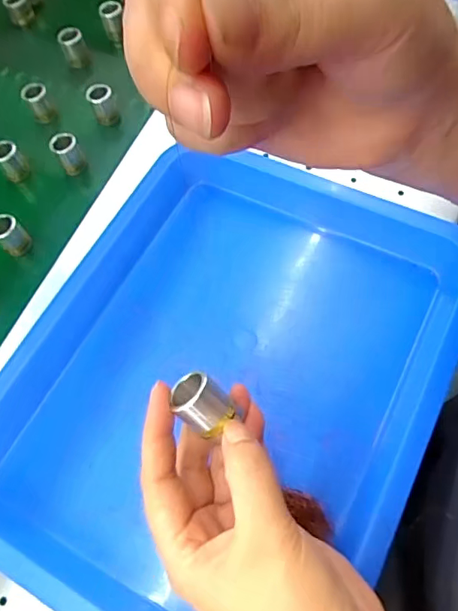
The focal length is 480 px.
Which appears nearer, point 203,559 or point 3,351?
point 203,559

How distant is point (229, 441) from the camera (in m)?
0.211

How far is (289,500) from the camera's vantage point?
0.901ft

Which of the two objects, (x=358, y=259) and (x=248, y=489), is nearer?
(x=248, y=489)

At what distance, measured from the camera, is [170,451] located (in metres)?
0.215

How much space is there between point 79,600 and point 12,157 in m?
0.358

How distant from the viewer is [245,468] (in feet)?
0.643

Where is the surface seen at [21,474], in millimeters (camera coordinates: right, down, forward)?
(-133, 108, 308)

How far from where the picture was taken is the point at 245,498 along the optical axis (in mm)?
191

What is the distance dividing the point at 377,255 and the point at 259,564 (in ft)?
0.813

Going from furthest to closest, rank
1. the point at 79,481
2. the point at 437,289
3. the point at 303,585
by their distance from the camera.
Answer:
the point at 437,289 > the point at 79,481 > the point at 303,585

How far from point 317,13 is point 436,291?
0.280 m

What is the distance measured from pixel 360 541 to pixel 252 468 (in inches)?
4.45

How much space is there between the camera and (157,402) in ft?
0.721

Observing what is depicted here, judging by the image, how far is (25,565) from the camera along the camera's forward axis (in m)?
0.273

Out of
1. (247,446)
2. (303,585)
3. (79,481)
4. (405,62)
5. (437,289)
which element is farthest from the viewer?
(437,289)

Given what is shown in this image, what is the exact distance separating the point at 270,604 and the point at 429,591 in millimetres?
184

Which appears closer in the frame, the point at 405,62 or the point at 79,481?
the point at 405,62

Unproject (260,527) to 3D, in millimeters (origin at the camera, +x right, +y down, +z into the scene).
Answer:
(12, 85, 184)

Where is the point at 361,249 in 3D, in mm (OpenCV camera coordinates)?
(100, -42, 362)

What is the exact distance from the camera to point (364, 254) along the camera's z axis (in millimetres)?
363

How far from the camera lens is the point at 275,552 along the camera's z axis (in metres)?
0.180

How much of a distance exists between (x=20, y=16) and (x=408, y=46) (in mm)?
575
